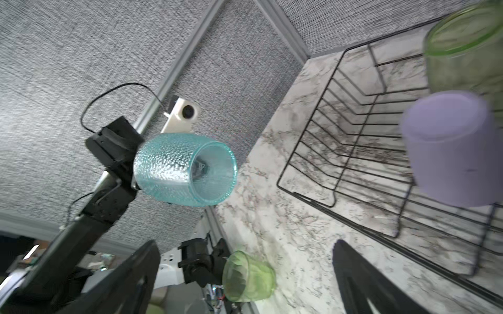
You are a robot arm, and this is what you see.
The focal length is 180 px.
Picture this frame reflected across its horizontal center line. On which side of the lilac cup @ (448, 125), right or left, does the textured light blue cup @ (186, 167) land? left
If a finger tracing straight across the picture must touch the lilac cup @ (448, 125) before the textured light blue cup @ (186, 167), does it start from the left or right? right
